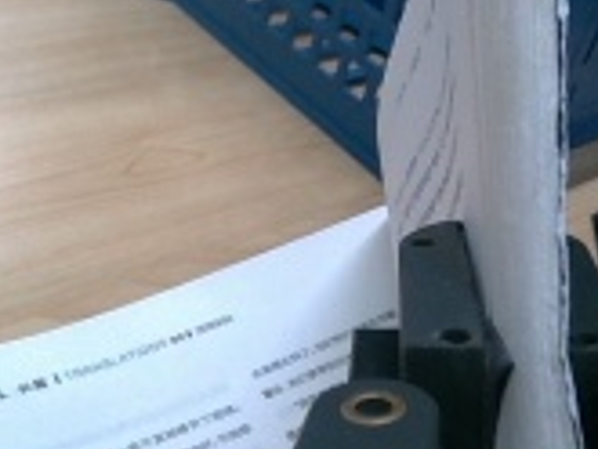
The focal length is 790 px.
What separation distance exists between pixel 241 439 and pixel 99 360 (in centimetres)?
4.9

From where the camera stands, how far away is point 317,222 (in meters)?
0.290

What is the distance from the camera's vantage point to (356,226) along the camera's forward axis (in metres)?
0.278

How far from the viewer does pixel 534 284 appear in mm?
78

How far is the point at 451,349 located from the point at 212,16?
326mm

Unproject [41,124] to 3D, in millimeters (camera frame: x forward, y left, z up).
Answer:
(307, 90, 35)

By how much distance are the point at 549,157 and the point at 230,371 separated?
15.7cm

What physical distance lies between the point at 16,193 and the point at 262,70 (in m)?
0.129

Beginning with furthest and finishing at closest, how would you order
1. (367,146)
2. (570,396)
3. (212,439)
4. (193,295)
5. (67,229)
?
(367,146) → (67,229) → (193,295) → (212,439) → (570,396)

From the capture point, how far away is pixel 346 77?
320 millimetres

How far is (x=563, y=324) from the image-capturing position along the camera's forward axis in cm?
7.5

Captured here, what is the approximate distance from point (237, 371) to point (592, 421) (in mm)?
154

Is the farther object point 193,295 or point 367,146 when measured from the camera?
point 367,146

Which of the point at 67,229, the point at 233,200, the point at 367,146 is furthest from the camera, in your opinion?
the point at 367,146

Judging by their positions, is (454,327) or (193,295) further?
(193,295)

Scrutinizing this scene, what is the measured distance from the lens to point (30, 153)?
0.292 meters

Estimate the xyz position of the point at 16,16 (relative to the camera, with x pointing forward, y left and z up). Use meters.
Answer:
(0.365, 0.116, 0.086)

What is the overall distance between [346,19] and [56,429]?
18.9cm

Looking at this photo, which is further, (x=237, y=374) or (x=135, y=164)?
(x=135, y=164)

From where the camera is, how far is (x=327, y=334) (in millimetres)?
235

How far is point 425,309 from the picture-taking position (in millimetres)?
88

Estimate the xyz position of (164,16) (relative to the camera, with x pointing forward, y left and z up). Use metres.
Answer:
(0.390, 0.059, 0.095)

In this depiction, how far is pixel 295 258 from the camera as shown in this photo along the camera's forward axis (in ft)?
0.852
